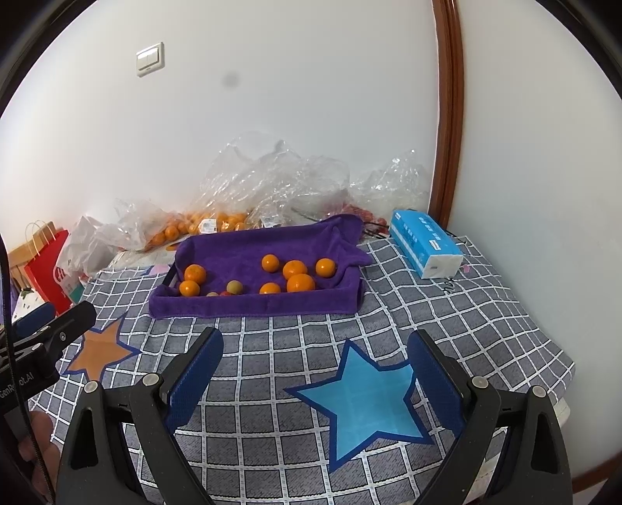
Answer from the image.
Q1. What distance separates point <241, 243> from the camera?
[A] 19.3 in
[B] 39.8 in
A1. [A] 19.3 in

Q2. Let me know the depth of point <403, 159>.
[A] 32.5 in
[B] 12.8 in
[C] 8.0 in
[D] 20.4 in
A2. [D] 20.4 in

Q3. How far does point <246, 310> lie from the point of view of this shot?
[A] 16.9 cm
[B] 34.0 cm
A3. [B] 34.0 cm

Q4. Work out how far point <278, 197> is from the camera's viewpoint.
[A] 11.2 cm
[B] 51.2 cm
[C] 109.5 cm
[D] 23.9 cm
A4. [B] 51.2 cm

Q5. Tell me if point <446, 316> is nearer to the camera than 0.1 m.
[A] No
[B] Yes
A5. [A] No

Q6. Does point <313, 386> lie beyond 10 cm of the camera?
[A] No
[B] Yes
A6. [B] Yes

